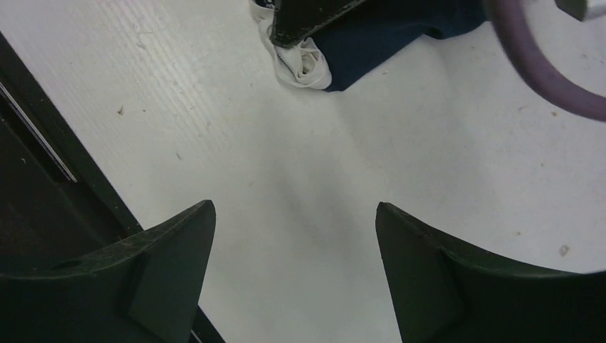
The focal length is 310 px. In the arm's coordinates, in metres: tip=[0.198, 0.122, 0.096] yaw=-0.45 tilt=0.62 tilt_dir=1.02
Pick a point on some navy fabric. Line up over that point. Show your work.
Navy fabric: at (379, 28)
Spot straight below the gripper: (287, 164)
Gap right in the image ≈ 0.057 m
Gap up in the image ≈ 0.093 m
Image right, in the arm's axes = (cos(yaw), sin(yaw)) = (cos(-0.45), sin(-0.45)) = (0.900, -0.435)
Image up, in the arm's axes = (-sin(yaw), cos(yaw)) = (0.435, 0.900)
Move = gap right * image right + gap up * image up = 0.057 * (0.900, -0.435) + 0.093 * (0.435, 0.900) = (0.092, 0.059) m
Target = tip + move = (0.198, 0.122) + (0.092, 0.059) = (0.290, 0.181) m
Length of the move = sqrt(0.092^2 + 0.059^2) = 0.109 m
Lined up already (within 0.02 m)? 0.109 >= 0.02, so no
